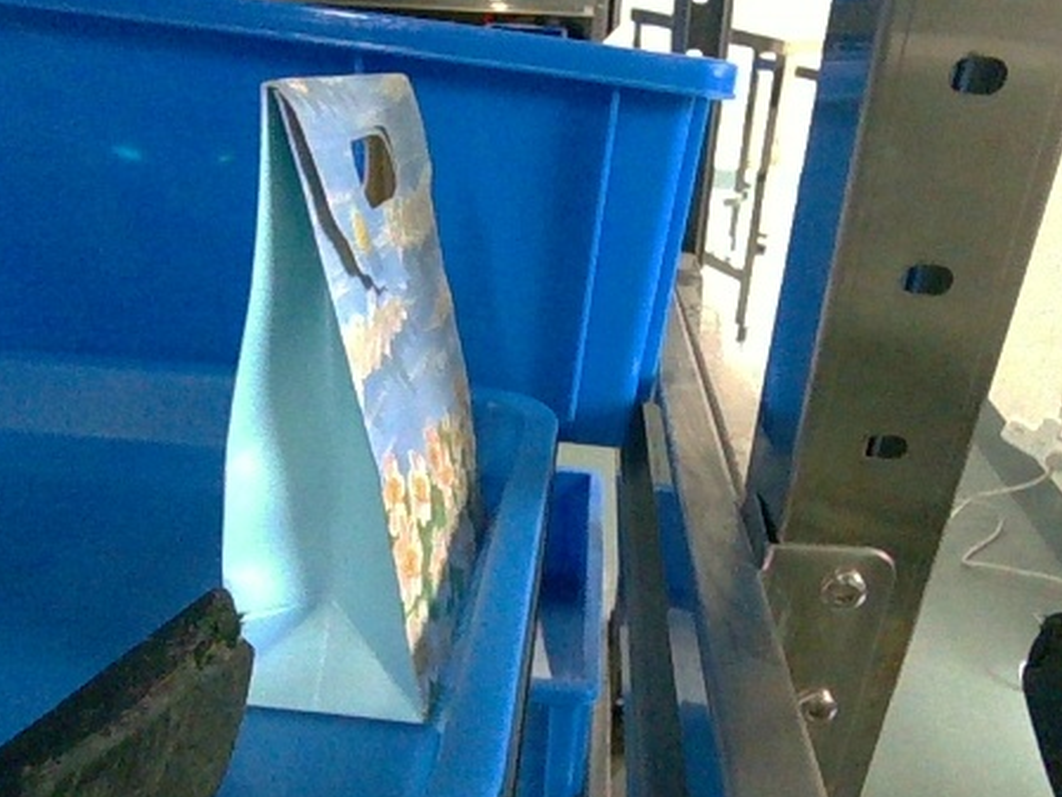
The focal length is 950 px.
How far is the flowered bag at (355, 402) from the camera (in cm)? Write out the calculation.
Real span ≈ 16.6 cm
Edges: (344, 713), (367, 77)
Apparent span = sqrt((367 - 344)^2 + (713 - 77)^2) = 636 px
Depth = focal length * real span / apparent span = 950 * 16.6 / 636 = 24.8 cm
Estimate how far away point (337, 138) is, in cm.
21.5
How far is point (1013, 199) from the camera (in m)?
0.23
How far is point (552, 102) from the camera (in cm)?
36.3
